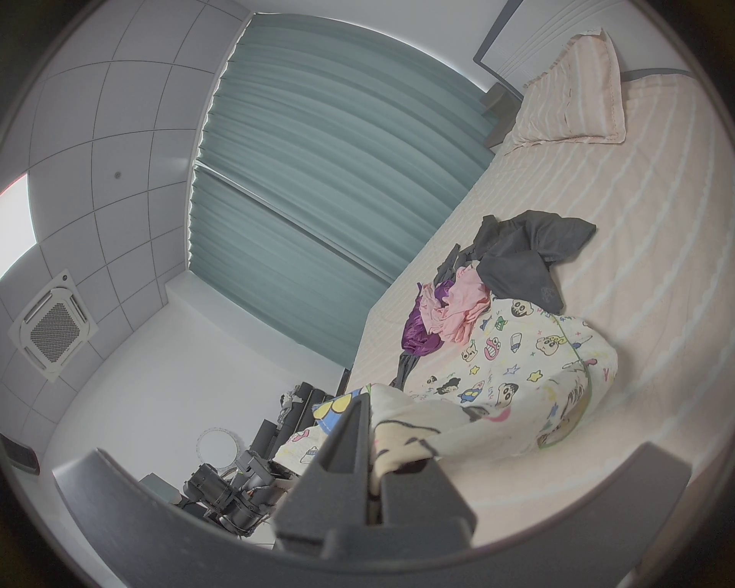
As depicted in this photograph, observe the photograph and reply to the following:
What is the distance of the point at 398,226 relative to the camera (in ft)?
5.232

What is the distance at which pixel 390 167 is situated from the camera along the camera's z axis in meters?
1.353

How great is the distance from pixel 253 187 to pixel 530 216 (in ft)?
6.779

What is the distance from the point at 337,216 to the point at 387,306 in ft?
2.936

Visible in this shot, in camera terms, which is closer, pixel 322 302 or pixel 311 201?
pixel 311 201

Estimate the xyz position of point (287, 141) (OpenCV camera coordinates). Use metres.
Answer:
(-0.663, -1.276, 1.330)

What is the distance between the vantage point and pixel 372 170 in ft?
4.547

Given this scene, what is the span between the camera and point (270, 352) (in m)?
2.361

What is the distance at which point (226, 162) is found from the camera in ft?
4.828

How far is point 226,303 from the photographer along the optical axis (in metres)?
2.422

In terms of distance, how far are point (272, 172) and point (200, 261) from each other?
176.6 centimetres

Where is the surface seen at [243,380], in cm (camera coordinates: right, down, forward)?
(-161.7, 112.3, 220.8)

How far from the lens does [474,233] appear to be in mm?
745

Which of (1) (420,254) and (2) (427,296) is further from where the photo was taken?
(1) (420,254)

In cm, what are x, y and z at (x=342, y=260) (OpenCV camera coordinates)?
(-23.9, -32.5, 187.0)

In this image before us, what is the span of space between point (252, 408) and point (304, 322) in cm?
129.8

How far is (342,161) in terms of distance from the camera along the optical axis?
138.1 centimetres

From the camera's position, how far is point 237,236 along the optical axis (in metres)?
1.916

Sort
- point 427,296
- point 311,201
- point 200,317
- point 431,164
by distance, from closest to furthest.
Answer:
1. point 427,296
2. point 431,164
3. point 311,201
4. point 200,317

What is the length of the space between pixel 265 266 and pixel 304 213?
2.714ft

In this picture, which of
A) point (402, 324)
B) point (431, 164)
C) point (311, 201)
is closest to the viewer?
point (402, 324)

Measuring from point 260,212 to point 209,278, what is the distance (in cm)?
148.0

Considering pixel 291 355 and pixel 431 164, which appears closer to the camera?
pixel 431 164
